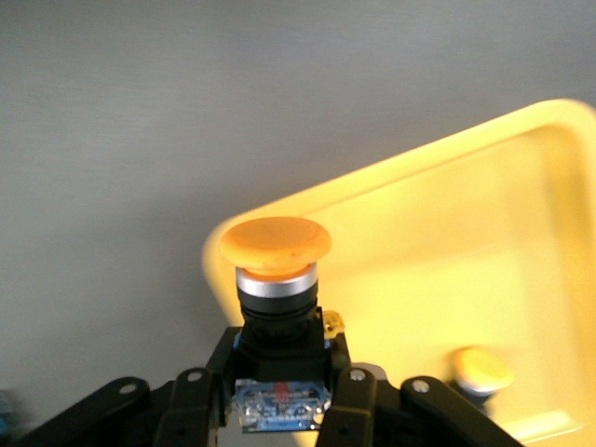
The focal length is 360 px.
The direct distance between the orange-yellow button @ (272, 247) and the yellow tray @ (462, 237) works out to 8 in.
